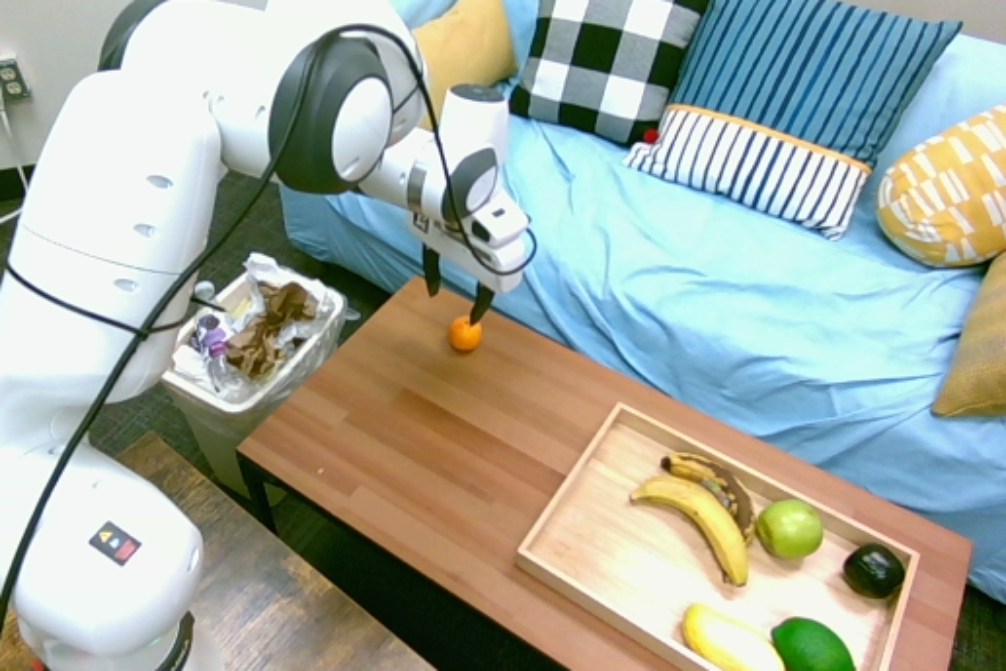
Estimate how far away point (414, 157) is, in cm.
90.6
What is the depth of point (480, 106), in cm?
91.8
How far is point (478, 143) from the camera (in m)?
0.917
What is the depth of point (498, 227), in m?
1.004
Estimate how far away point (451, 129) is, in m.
0.914
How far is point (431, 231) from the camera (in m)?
1.115
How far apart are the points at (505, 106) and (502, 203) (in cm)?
13.1
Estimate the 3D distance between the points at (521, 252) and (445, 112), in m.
0.211
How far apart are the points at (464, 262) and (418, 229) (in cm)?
9.5
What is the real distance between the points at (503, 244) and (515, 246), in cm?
1.8
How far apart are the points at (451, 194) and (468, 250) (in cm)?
18.8
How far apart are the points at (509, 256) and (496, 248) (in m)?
0.022
